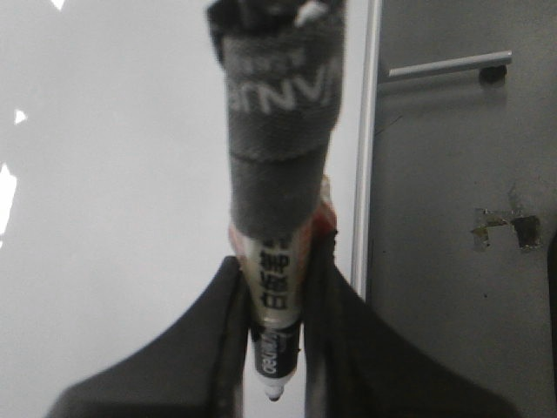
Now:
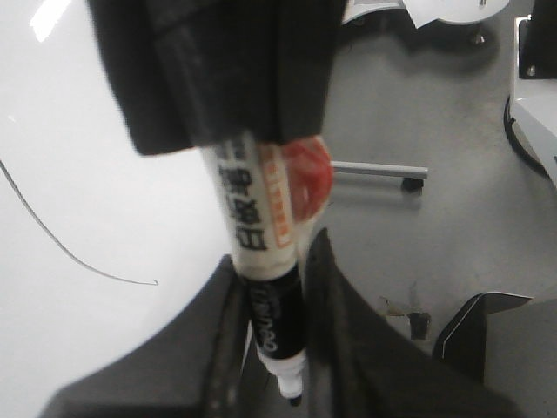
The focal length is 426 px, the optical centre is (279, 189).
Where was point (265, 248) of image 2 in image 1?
moved
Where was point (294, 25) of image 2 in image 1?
moved
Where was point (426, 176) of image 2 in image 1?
[509, 61]
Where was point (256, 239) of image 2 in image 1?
moved
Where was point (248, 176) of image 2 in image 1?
moved
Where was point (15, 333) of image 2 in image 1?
hidden
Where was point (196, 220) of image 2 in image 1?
hidden
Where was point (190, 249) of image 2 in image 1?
hidden
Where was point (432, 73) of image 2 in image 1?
out of view
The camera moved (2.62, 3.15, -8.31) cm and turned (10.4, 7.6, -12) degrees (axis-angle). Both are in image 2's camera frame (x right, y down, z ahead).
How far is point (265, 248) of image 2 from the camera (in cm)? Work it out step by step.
Match in image 1: it moved, so can't triangulate
Depth by eye ~ 9.6 cm
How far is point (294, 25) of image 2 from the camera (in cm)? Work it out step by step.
Match in image 1: it moved, so can't triangulate
Depth by eye ~ 6.1 cm
